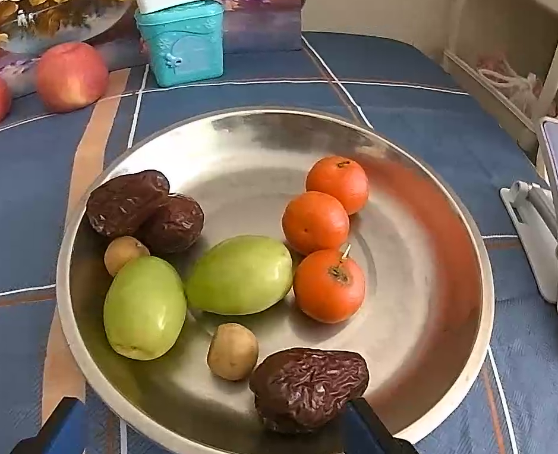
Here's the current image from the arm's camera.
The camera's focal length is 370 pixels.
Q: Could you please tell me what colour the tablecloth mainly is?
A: Mainly dark blue
Q: Looking at this photo, what's the depth of the spot at pixel 318,212?
A: Around 18.6 centimetres.
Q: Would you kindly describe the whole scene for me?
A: A round metal dish sits on a blue cloth with white and orange stripes, holding three small orange citrus fruits, two green fruits, three wrinkled dark brown dates and two small round tan items. Behind it are a reddish apple and a small teal container, with part of a white stand at the right edge. The dark tips of a gripper show at the bottom of the view.
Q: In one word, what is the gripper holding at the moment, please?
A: Nothing
Q: Give the depth of the metal dish at 421,264 relative to the camera.
A: The metal dish at 421,264 sits about 20.4 centimetres away.
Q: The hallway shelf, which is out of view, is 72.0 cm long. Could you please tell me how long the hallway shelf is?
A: The hallway shelf is 72.0 cm long.
